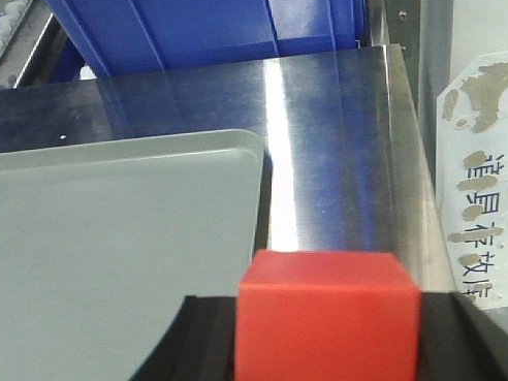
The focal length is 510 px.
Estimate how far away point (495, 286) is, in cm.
110.2
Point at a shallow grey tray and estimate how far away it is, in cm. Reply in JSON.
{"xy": [109, 230], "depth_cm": 39.8}
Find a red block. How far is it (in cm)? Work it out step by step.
Position in the image: (327, 339)
Edge pixels: (235, 352), (416, 354)
Apparent size = √((416 - 235)² + (354 - 352)²) = 181 px
True size ≈ 3.3 cm
Depth = focal length × true size / apparent size = 510 × 3.3 / 181 = 9.3 cm
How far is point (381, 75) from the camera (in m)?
0.509
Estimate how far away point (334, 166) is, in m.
0.421
